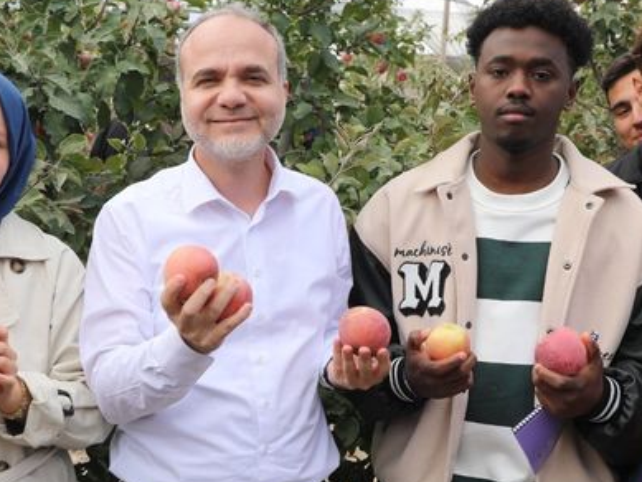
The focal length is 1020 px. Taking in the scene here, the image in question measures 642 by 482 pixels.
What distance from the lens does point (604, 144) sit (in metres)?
4.79

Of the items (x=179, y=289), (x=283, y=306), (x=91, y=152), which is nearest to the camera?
(x=179, y=289)

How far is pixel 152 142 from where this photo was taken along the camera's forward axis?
10.2 feet

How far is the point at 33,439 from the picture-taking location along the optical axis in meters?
2.12

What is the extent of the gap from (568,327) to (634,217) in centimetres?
34

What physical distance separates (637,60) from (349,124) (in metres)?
0.92

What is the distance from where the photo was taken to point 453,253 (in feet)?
8.00

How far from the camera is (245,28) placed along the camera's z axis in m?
2.37

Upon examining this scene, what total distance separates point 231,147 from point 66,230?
2.13 feet

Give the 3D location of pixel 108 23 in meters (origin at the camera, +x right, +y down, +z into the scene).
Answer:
(-0.63, -0.64, 3.00)

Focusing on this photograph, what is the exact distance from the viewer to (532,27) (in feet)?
8.16

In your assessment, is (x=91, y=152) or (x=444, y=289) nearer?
(x=444, y=289)

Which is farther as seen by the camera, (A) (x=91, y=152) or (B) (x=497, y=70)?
(A) (x=91, y=152)

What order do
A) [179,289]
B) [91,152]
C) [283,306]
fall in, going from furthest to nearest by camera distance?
[91,152]
[283,306]
[179,289]

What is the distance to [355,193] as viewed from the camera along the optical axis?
2.97 metres

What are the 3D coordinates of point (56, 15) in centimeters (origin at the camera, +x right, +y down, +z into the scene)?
(-79, -68, 306)

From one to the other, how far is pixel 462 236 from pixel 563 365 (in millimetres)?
434

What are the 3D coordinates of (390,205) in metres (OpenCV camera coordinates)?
(0.17, -0.09, 2.56)

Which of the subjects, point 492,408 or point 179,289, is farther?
point 492,408

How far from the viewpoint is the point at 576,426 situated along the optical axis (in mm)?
2376

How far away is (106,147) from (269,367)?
1533 mm

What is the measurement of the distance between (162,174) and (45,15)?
0.89 meters

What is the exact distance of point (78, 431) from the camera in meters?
2.19
